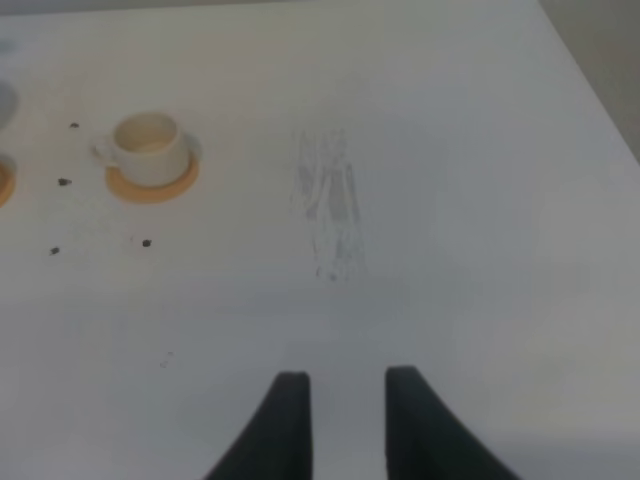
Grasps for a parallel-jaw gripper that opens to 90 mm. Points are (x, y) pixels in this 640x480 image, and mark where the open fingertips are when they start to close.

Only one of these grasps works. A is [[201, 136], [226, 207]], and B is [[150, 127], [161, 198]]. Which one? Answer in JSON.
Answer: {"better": "B", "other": "slips"}

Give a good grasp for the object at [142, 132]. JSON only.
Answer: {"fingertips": [[98, 177], [188, 136]]}

